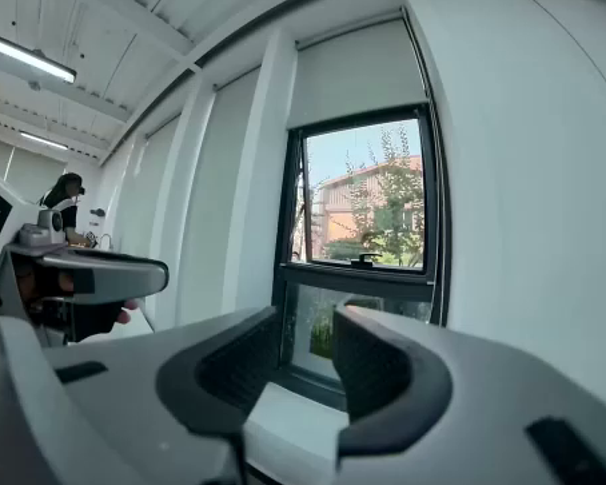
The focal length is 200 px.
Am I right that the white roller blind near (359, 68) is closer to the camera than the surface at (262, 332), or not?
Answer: nope
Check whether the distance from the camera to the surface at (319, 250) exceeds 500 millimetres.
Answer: yep
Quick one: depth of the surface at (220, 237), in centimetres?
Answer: Seen from the camera, the surface at (220, 237) lies at a depth of 123 centimetres.
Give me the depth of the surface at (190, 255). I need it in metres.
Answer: The surface at (190, 255) is at a depth of 1.39 metres.
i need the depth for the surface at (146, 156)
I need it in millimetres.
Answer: The distance from the camera to the surface at (146, 156) is 2182 millimetres.
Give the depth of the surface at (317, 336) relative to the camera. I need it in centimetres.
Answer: From where the picture was taken, the surface at (317, 336) is about 118 centimetres away.
